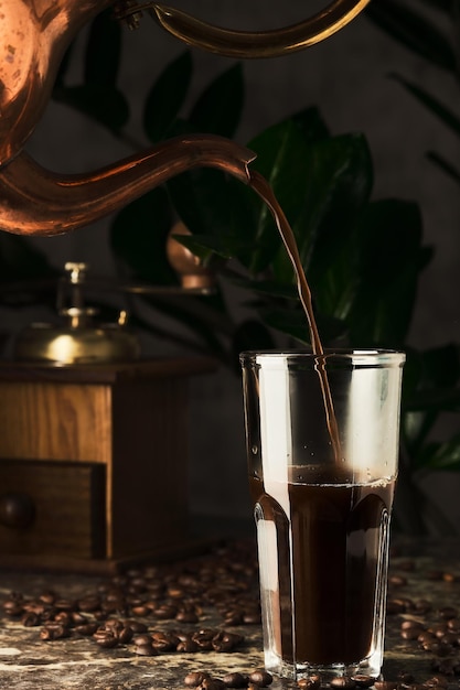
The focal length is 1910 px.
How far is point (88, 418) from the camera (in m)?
1.18
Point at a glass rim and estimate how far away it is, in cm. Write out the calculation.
Location: (325, 356)
Edge pixels: (239, 356), (405, 356)
Span in the image = 405 − 239 = 166 px
Physical span ≈ 7.9 cm
Depth = focal length × physical span / span in the image = 1910 × 7.9 / 166 = 90.9 cm
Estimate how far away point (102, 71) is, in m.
1.37
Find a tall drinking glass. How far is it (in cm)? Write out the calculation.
Location: (323, 505)
Edge pixels: (320, 356), (323, 680)
Span in the image = √((323 − 320)² + (680 − 356)²) = 324 px
Physical span ≈ 15.5 cm
Depth = focal length × physical span / span in the image = 1910 × 15.5 / 324 = 91.4 cm
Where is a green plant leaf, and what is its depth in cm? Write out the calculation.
Location: (334, 219)
Edge pixels: (325, 314), (343, 136)
Span in the image = √((343 − 325)² + (314 − 136)²) = 179 px
Physical span ≈ 11.3 cm
Depth = focal length × physical span / span in the image = 1910 × 11.3 / 179 = 120.6 cm
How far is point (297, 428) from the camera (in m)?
0.90
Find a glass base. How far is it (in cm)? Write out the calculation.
Location: (320, 669)
Edge pixels: (265, 667), (380, 671)
Span in the image = √((380 − 265)² + (671 − 667)²) = 115 px
Physical span ≈ 5.5 cm
Depth = focal length × physical span / span in the image = 1910 × 5.5 / 115 = 91.3 cm
